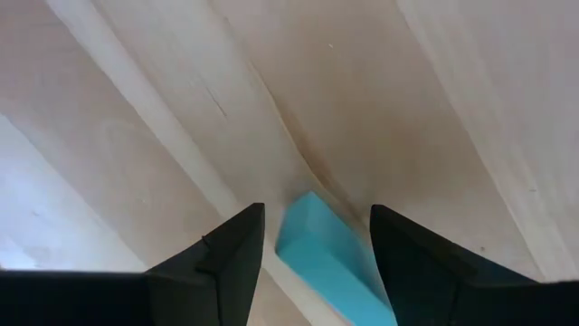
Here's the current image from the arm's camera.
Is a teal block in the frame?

Yes

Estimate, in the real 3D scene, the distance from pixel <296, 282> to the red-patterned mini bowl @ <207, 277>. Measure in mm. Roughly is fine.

No red-patterned mini bowl visible

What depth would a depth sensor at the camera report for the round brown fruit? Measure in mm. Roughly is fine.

No round brown fruit in this image

